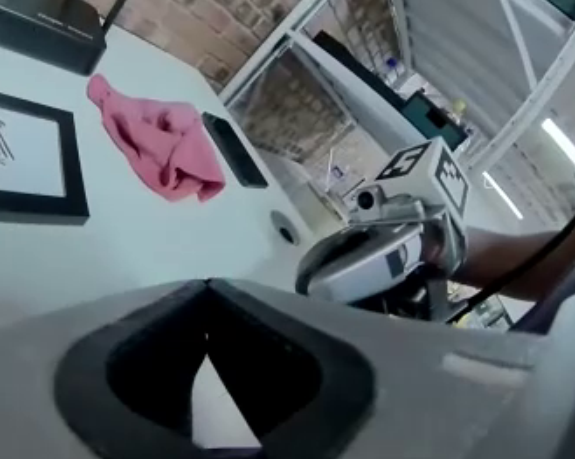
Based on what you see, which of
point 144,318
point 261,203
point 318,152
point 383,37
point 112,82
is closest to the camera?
point 144,318

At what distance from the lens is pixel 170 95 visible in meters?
0.38

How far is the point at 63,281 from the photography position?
0.407 feet

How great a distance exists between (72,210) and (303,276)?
180 millimetres

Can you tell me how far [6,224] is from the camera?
10.2cm

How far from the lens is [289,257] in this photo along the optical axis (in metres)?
0.38

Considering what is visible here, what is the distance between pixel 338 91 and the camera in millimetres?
1025

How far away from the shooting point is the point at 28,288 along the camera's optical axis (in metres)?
0.10

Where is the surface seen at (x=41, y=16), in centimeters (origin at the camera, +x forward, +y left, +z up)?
(13.3, 24.8, 21.4)

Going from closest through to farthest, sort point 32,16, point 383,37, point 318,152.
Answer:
point 32,16
point 383,37
point 318,152

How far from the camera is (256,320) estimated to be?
85 millimetres

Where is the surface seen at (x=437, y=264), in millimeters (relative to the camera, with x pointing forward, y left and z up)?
(234, -129, -34)

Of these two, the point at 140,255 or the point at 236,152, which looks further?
the point at 236,152

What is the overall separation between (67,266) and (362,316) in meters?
0.16

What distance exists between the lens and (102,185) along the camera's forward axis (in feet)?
0.59

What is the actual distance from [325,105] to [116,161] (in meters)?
1.20

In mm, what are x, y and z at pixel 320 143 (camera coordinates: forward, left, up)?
(1575, -215, 504)

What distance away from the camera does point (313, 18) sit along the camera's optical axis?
0.69m

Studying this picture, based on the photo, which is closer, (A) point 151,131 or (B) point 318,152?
(A) point 151,131

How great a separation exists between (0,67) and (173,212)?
0.23 metres

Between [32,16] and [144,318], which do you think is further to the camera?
[32,16]

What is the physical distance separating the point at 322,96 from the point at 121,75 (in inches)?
39.96

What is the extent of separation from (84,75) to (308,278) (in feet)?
1.10
